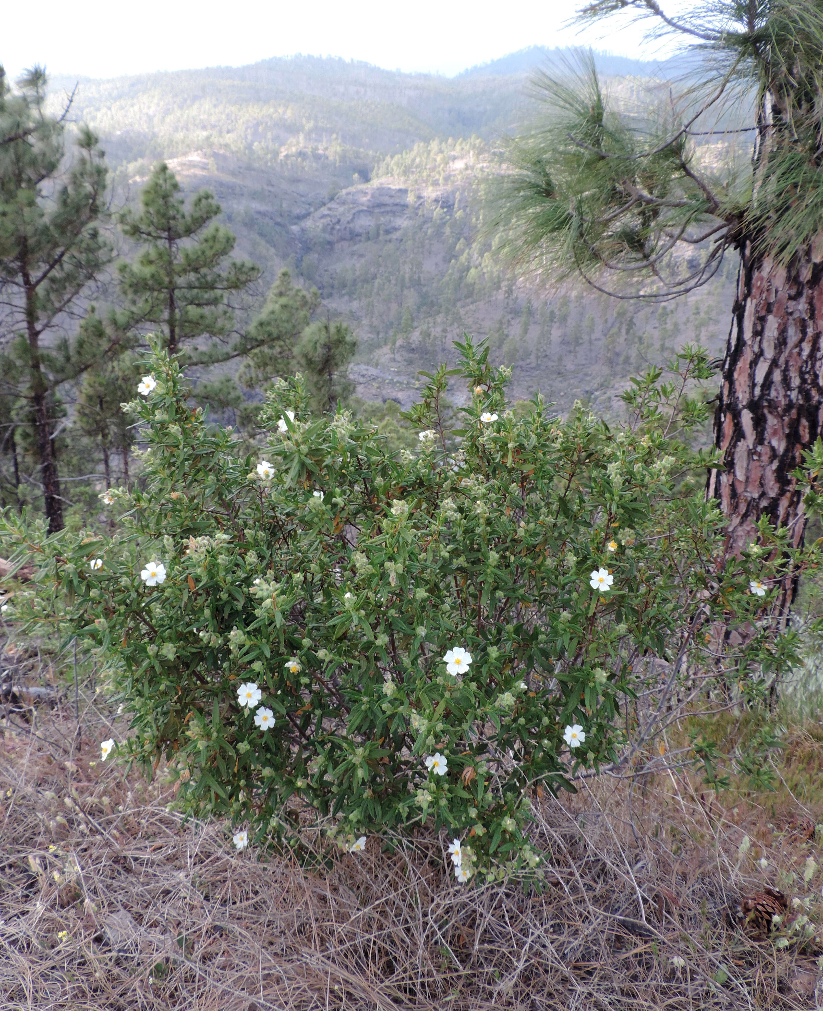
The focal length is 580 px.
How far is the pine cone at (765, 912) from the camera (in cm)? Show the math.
Edge pixels: (776, 888), (746, 927)
True size ≈ 13.2 cm
Apparent size = √((776 − 746)² + (927 − 888)²) = 49 px
Depth = focal length × true size ÷ apparent size = 580 × 13.2 ÷ 49 = 156.2 cm
